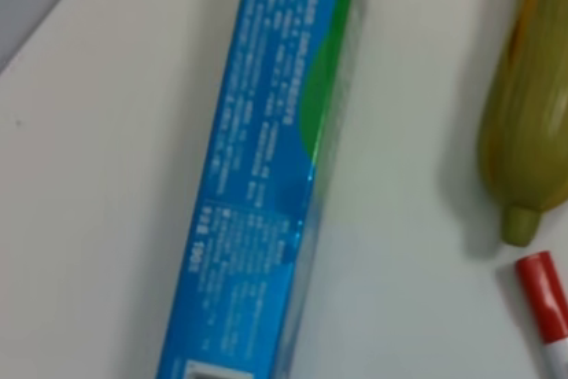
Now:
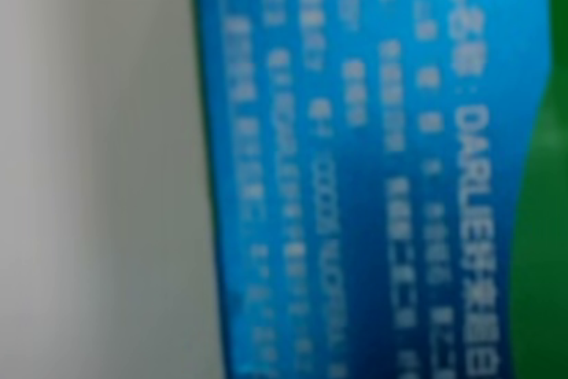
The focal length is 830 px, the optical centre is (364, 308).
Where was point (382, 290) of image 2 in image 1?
[272, 72]
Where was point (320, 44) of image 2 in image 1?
[274, 5]
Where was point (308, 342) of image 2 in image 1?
[247, 80]
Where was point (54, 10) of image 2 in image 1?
[194, 1]
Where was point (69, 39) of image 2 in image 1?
[196, 12]
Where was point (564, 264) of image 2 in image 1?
[323, 78]
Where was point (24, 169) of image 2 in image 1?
[163, 53]
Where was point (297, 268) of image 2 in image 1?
[250, 60]
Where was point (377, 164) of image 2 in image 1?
[280, 39]
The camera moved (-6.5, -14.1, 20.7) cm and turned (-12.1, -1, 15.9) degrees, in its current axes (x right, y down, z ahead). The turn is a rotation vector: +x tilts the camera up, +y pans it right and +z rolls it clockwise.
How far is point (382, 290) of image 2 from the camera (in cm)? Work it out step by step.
Same point in image 1: (272, 72)
Lens distortion: small
Corrected for the turn = (272, 72) rotated by (12.1, 1, -15.9) degrees = (188, -93)
Parallax in y = -93 − 290 = -383 px
Pixels from centre = -93 − 308 = -401 px
Depth = (focal length × move down − pixels from centre × move ahead) ÷ parallax = (830 × (-14.1) − (-401) × 20.7) ÷ (-383) = (-11703 − (-8300.7)) ÷ (-383) = -3402.3 ÷ (-383) = 8.9 cm
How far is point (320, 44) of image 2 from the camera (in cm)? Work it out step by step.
Same point in image 1: (274, 5)
Lens distortion: small
Corrected for the turn = (274, 5) rotated by (12.1, 1, -15.9) degrees = (166, -170)
Parallax in y = -170 − 44 = -214 px
Pixels from centre = -170 − 308 = -478 px
Depth = (focal length × move down − pixels from centre × move ahead) ÷ parallax = (830 × (-14.1) − (-478) × 20.7) ÷ (-214) = (-11703 − (-9894.6)) ÷ (-214) = -1808.4 ÷ (-214) = 8.5 cm
